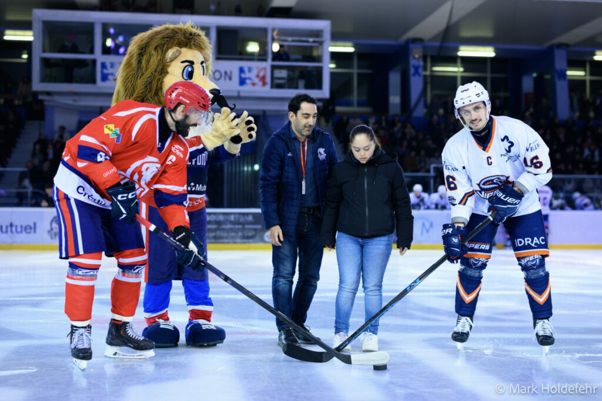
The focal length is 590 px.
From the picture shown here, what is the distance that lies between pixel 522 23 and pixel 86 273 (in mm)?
17314

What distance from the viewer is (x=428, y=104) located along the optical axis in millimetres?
20859

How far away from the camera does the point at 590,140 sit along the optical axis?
54.0ft

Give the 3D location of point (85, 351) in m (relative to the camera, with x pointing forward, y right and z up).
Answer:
(2.82, -1.02, -0.72)

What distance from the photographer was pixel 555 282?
6.29 metres

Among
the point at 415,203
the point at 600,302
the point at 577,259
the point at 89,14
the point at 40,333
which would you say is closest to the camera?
the point at 40,333

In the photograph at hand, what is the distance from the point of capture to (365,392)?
253 centimetres

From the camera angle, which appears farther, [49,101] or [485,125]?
[49,101]

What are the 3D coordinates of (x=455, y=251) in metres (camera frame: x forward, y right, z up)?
(3.28, 0.85, -0.28)

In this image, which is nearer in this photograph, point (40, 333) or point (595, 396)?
point (595, 396)

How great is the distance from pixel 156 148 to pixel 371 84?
19006 mm

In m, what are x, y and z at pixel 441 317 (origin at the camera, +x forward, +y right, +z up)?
(4.33, 1.02, -0.86)

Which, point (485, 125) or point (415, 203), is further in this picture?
point (415, 203)

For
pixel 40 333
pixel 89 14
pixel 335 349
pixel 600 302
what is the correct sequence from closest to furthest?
pixel 335 349
pixel 40 333
pixel 600 302
pixel 89 14

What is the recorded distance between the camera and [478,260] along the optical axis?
3.43 metres

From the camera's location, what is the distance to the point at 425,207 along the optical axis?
10.8 metres

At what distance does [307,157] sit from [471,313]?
1342 millimetres

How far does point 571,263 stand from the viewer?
27.5ft

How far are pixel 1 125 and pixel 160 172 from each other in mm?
12884

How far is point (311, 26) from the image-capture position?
15.5 m

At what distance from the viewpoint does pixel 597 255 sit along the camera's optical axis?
32.4ft

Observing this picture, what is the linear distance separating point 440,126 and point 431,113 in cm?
268

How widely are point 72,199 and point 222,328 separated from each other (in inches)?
48.5
